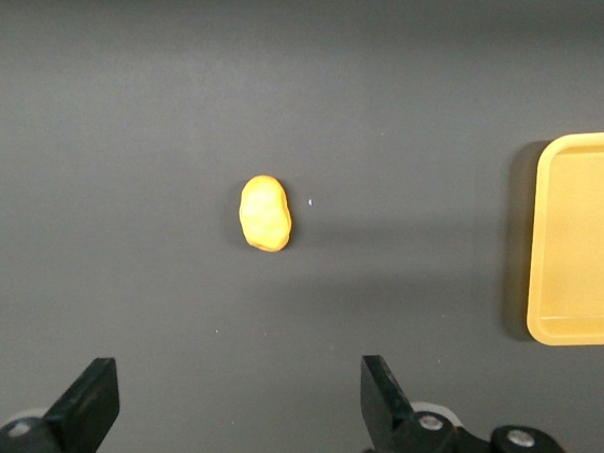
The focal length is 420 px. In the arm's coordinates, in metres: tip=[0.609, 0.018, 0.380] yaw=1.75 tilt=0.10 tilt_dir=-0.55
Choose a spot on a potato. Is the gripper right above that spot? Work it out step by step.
Potato: at (265, 214)
Going straight down, the gripper lands at: (275, 233)
Offset right in the image ≈ -0.012 m
Offset up in the image ≈ 0.023 m
Image right, in the arm's axes = (cos(yaw), sin(yaw)) = (cos(1.75), sin(1.75)) = (-0.178, 0.984)
Image up, in the arm's axes = (-sin(yaw), cos(yaw)) = (-0.984, -0.178)
Move = offset right · image right + offset up · image up = -0.012 · (-0.178, 0.984) + 0.023 · (-0.984, -0.178) = (-0.020, -0.016) m
Target = tip + move = (0.609, 0.018) + (-0.020, -0.016) = (0.589, 0.002) m
Length of the move = √((-0.020)² + (-0.016)²) = 0.026 m
Lined up (within 0.02 m)? 0.026 ≥ 0.02, so no
